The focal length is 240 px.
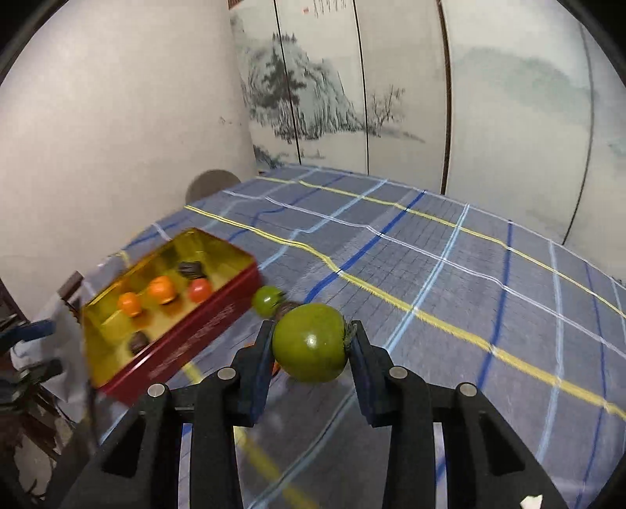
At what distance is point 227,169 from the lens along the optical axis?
1.673m

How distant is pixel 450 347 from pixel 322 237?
249 millimetres

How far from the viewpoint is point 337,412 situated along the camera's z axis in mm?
177

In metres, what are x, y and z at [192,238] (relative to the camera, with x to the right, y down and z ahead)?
(-0.197, -0.048, 0.364)

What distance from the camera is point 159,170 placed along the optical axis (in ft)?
4.315

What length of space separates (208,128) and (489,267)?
72.00 inches

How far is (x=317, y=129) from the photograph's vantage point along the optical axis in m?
1.196

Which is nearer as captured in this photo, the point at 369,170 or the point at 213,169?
the point at 369,170

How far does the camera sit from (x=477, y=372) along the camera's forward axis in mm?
179

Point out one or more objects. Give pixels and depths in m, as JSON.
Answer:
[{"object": "checked cloth", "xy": [430, 274], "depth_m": 0.291}]

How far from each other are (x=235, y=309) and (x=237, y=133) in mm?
1788

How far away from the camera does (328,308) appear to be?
0.410ft

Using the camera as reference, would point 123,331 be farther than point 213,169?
No

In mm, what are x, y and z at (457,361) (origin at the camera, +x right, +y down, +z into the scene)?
(145, 93, 194)

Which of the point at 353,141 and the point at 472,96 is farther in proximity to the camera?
the point at 353,141

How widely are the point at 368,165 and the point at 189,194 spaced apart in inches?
47.31

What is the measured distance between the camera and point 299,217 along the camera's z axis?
44.2 cm

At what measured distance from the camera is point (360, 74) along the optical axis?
837 millimetres
